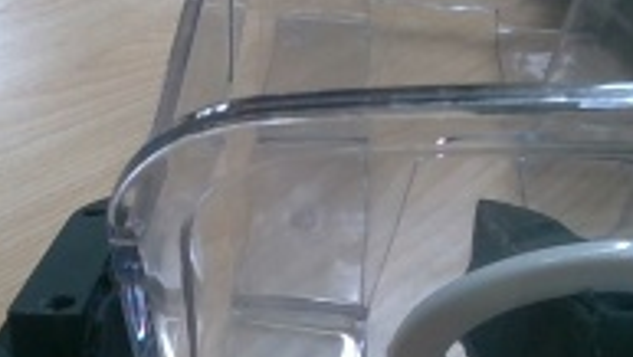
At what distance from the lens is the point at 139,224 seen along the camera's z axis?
0.269ft

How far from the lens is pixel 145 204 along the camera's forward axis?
0.08 metres

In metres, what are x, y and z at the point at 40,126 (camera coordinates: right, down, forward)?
(-0.103, -0.019, 0.262)

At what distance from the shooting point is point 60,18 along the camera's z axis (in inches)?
12.19

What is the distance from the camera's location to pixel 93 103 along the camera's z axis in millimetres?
274

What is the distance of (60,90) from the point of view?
0.28 m

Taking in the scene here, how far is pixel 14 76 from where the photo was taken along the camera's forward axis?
28.0cm

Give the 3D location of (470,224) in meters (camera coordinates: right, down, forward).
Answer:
(0.018, 0.005, 0.083)

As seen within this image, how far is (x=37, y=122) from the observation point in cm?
26.3

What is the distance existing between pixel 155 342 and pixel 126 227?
1.7 cm

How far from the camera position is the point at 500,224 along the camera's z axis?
0.08 m

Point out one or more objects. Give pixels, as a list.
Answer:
- corner wall (224, 280)
